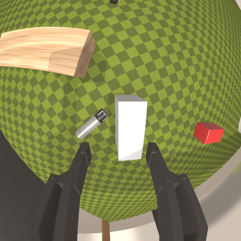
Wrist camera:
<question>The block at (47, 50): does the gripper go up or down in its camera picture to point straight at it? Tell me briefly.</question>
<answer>Up, in the camera frame.</answer>
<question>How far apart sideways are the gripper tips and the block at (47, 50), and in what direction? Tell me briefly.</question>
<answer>Roughly 6.6 centimeters to the left.</answer>
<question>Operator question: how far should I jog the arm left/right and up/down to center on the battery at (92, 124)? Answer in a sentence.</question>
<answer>It needs 3.3 centimeters to the left and 1.4 centimeters up.</answer>
